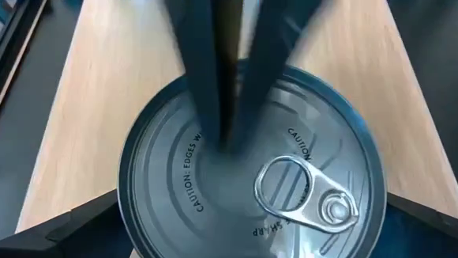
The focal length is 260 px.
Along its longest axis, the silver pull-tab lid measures 1.3 inches.
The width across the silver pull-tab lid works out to 0.7 inches.
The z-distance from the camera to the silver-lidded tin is 3.1 inches.
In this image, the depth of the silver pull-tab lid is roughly 3.1 inches.
